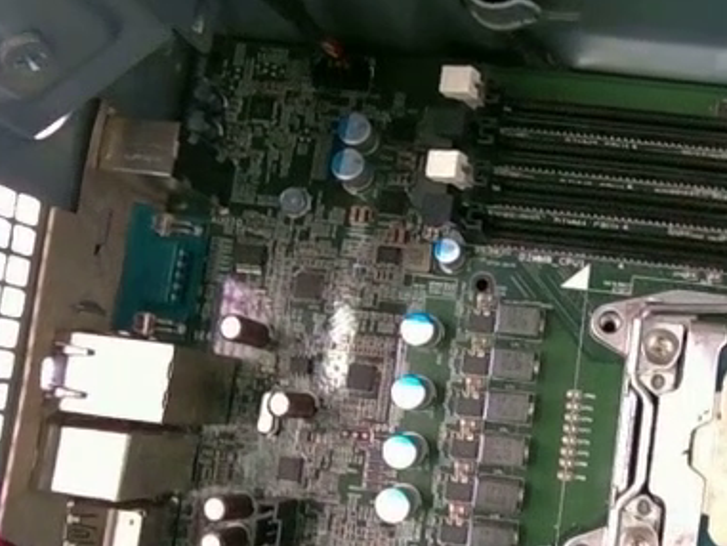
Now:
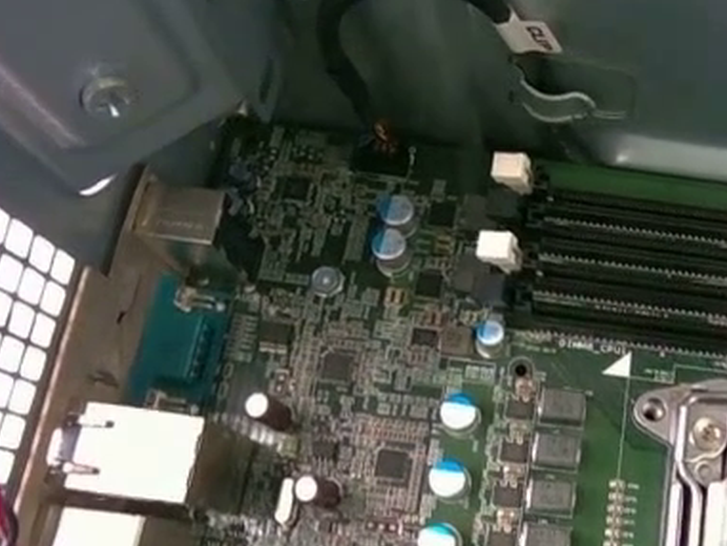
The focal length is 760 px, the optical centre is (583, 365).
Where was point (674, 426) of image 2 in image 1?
[628, 339]
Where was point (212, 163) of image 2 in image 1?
[181, 84]
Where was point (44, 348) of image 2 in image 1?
[22, 287]
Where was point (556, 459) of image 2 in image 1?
[511, 372]
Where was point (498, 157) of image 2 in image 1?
[447, 71]
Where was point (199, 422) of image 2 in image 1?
[170, 349]
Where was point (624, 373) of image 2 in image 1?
[583, 285]
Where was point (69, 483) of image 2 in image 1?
[63, 406]
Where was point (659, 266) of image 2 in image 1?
[619, 175]
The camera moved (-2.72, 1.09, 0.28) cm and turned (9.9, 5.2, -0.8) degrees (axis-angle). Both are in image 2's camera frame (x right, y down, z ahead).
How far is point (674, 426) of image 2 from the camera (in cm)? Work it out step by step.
In image 1: (628, 339)
Lens distortion: small
With the camera's turn undone = (628, 339) rotated by (-9.9, -5.2, 0.8) degrees = (558, 471)
Shift in x = 558 - 674 = -116 px
Pixels from centre = 558 - 583 = -25 px
Depth = (focal length × move right - pixels from centre × move ahead) / shift = (760 × (-2.72) - (-25) × 0.28) / (-116) = (-2067.2 - (-7)) / (-116) = -2060.2 / (-116) = 17.8 cm
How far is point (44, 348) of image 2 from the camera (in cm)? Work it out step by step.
In image 1: (22, 287)
Lens distortion: too large to triangulate
Estimated depth ≈ 13.8 cm
